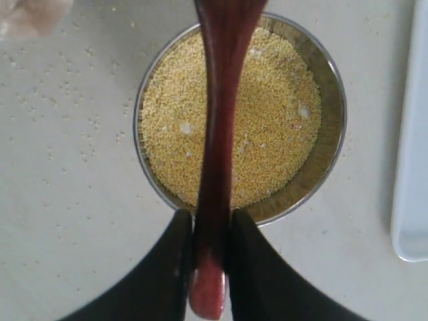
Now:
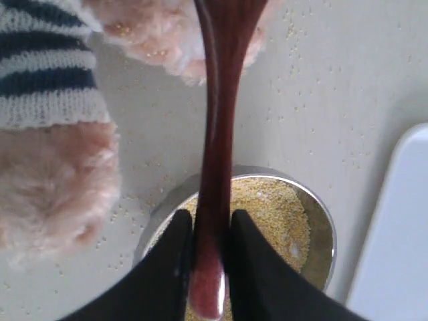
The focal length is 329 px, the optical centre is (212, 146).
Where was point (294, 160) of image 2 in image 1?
hidden
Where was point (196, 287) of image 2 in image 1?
moved
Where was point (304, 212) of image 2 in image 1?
[308, 70]
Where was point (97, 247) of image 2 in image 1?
[116, 141]
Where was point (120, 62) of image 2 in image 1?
out of view
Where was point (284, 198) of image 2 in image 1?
[282, 55]
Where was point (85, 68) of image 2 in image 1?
out of view
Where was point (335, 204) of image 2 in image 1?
[359, 82]
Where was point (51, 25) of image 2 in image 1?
out of view
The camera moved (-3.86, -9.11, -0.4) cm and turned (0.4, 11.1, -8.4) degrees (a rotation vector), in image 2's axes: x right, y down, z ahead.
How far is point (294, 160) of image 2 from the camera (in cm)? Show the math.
In image 1: hidden, so can't triangulate
Depth: about 27.4 cm
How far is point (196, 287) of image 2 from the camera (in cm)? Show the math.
In image 1: it moved, so can't triangulate
Depth: about 11.0 cm
